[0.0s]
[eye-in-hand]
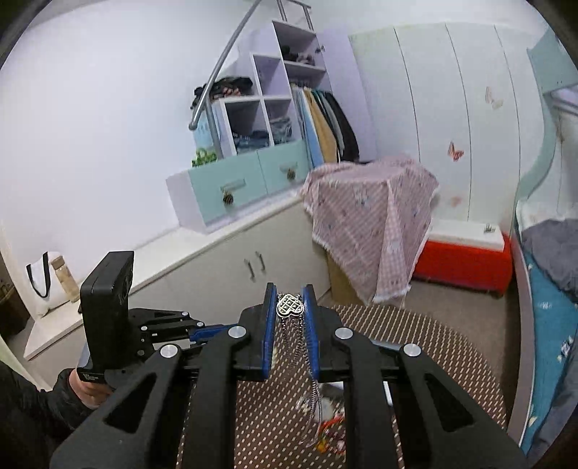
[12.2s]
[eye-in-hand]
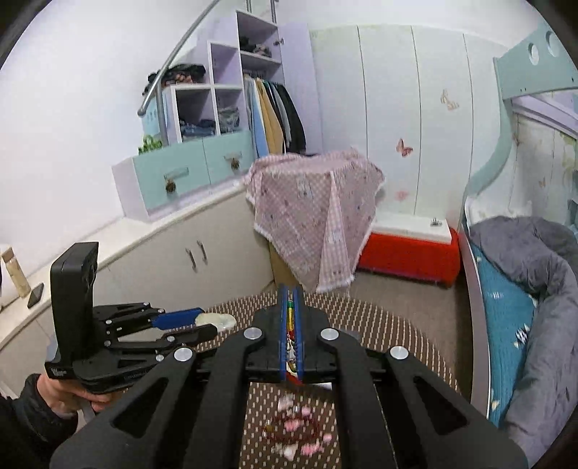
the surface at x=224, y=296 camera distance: 113.1cm
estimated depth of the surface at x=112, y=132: 82.2cm
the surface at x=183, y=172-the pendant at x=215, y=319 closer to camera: the pendant at x=215, y=319
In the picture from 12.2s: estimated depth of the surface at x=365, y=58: 112.7cm
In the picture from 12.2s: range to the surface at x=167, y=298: 81.5cm
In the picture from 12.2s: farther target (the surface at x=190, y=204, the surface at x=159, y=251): the surface at x=190, y=204
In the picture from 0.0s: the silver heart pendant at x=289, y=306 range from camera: 11.0cm
